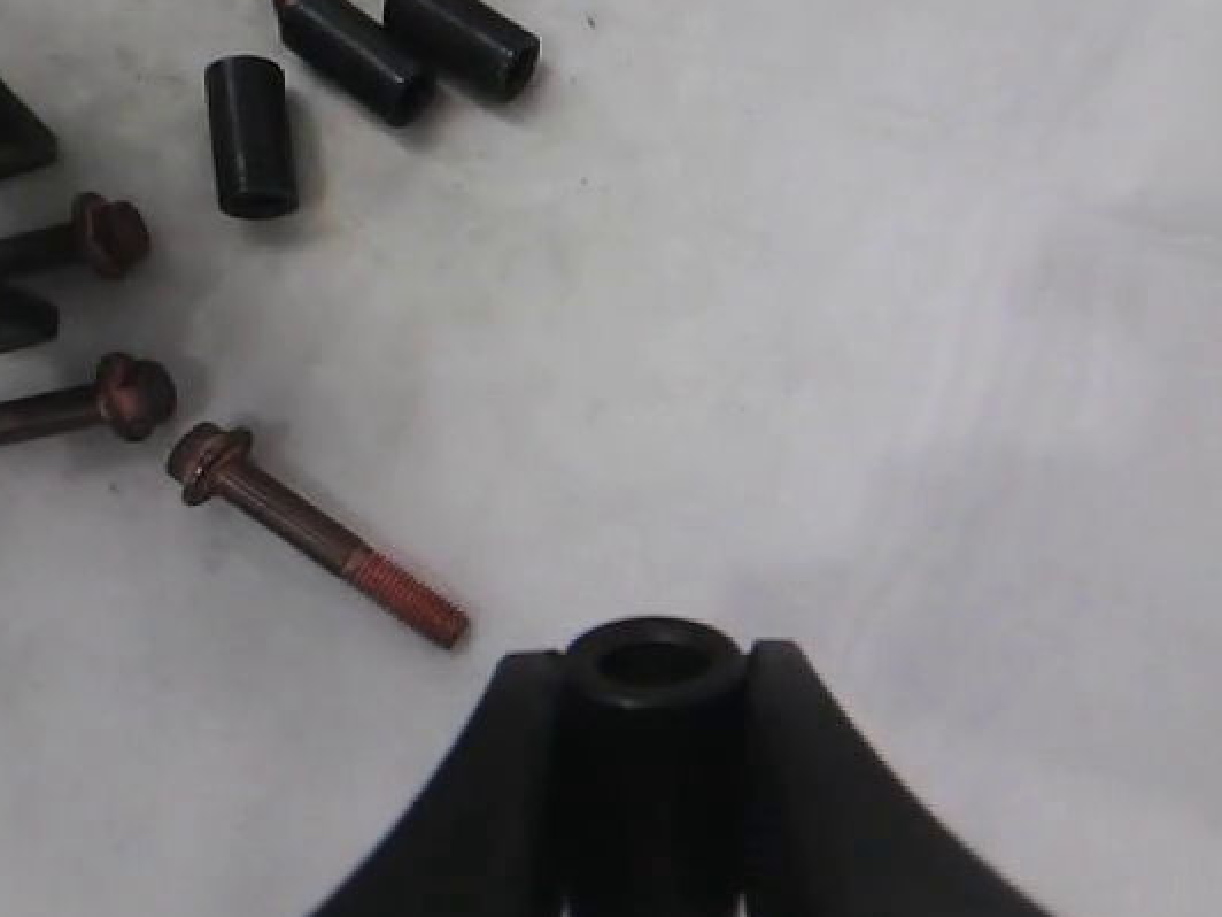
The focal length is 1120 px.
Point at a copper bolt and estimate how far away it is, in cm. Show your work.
Pixel: (212, 463)
Opposite edges: (178, 446), (421, 582)
Size in the image = sqrt((421 - 178)^2 + (582 - 446)^2) = 278 px
True size ≈ 6.1 cm
Distance from the camera = focal length * true size / size in the image = 1120 * 6.1 / 278 = 24.6 cm
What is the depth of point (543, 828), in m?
0.086
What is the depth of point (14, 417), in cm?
25.2
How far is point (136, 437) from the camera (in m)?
0.253
